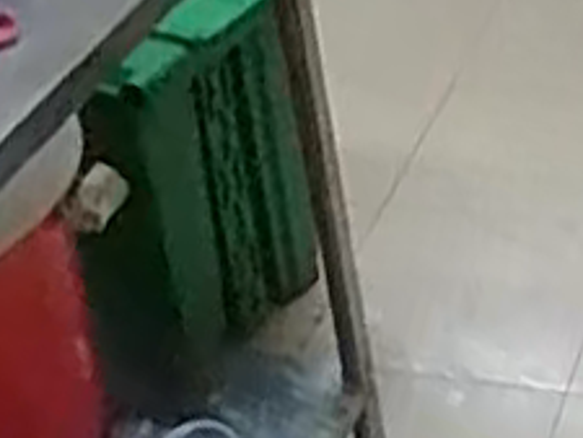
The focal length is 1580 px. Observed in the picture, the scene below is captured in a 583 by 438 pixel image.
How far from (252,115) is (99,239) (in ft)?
1.227

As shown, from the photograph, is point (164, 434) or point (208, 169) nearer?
point (164, 434)

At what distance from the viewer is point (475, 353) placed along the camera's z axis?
2.327m

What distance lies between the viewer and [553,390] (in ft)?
7.024

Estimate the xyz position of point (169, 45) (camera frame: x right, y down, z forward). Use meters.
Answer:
(-0.154, -0.220, 2.020)

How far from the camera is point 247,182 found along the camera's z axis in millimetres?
2204

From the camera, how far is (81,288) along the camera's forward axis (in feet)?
5.805

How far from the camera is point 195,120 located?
2088 mm

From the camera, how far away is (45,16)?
1497 millimetres

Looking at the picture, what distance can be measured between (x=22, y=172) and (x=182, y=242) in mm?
394

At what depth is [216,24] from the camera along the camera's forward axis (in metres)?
1.991

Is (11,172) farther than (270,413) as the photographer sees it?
No

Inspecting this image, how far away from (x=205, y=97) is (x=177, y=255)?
0.211m

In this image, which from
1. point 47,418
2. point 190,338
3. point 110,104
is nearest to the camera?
point 47,418

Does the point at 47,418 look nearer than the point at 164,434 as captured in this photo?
Yes

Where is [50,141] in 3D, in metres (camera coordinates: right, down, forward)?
(-0.259, -0.084, 1.733)

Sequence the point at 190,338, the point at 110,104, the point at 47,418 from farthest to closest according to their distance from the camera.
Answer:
the point at 190,338 > the point at 110,104 > the point at 47,418

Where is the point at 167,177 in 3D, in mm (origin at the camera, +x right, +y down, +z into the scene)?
(-163, -55, 2110)

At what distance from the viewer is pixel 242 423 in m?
1.924

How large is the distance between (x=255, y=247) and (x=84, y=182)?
0.478 meters

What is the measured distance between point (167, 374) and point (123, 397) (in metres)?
0.069

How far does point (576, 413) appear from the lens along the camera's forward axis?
6.923ft

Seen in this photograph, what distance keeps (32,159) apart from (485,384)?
75.3 cm
